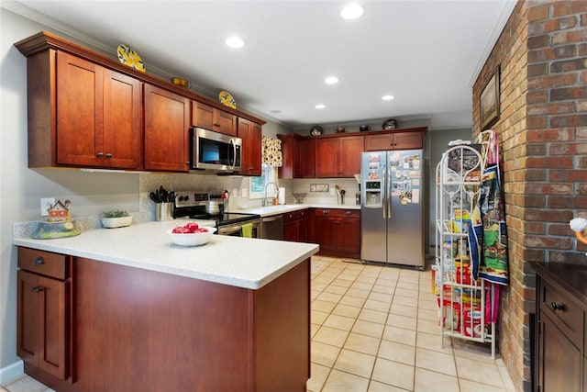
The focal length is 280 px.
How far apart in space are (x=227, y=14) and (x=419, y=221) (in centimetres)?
373

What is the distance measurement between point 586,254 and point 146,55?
3.49 meters

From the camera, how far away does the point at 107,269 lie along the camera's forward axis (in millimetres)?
1518

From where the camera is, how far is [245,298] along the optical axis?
1139 mm

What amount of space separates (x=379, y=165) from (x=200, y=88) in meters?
2.85

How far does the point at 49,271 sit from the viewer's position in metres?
1.69

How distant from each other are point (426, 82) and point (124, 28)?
10.0ft

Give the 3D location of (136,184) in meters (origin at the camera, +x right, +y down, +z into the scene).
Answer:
(-1.49, -0.10, 2.63)

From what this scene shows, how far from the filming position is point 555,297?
4.21 ft

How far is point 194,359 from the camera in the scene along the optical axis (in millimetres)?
1242

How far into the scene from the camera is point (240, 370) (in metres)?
1.15

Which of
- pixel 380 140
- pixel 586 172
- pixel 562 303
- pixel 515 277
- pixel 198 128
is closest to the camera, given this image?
pixel 562 303

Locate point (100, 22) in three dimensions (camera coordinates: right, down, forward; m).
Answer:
(-1.43, -1.28, 2.05)

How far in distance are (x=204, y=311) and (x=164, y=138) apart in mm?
1839

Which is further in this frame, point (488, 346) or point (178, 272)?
point (488, 346)

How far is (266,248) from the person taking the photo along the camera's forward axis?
5.36 feet

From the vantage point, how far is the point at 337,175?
17.2ft

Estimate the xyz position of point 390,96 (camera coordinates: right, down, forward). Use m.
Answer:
(1.32, -1.35, 3.79)

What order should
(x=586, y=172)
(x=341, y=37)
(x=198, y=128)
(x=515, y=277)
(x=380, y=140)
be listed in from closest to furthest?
(x=586, y=172) → (x=515, y=277) → (x=341, y=37) → (x=198, y=128) → (x=380, y=140)

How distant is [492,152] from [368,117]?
120 inches

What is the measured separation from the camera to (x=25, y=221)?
1897 millimetres

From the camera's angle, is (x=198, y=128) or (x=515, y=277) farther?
(x=198, y=128)

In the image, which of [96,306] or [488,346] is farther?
[488,346]
